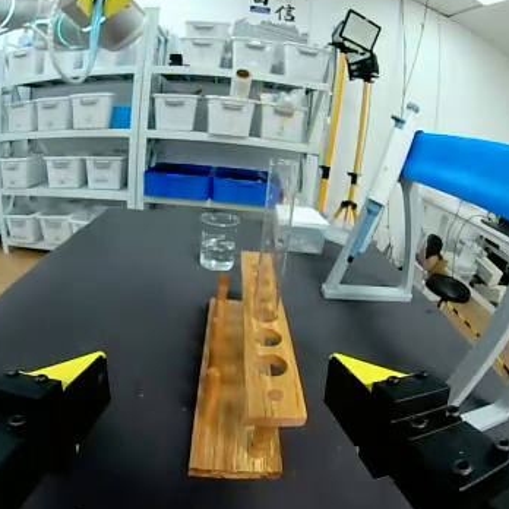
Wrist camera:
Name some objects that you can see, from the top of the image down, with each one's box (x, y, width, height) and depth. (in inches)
- white storage bin: [184, 20, 46, 19], 63.2 in
- white storage bin: [181, 37, 47, 32], 65.7 in
- white storage bin: [233, 38, 45, 38], 64.1 in
- white storage bin: [281, 42, 50, 40], 62.8 in
- white storage bin: [6, 47, 38, 36], 62.4 in
- white storage bin: [70, 92, 44, 37], 66.8 in
- white storage bin: [154, 94, 45, 38], 69.2 in
- white storage bin: [206, 97, 50, 40], 65.8 in
- white storage bin: [35, 97, 37, 35], 68.8 in
- white storage bin: [6, 101, 31, 32], 69.4 in
- white storage bin: [259, 102, 48, 41], 68.2 in
- white storage bin: [86, 155, 41, 35], 76.0 in
- white storage bin: [0, 155, 45, 35], 74.7 in
- white storage bin: [44, 157, 42, 32], 74.8 in
- blue plastic bin: [145, 162, 69, 38], 72.2 in
- blue plastic bin: [212, 167, 56, 39], 72.3 in

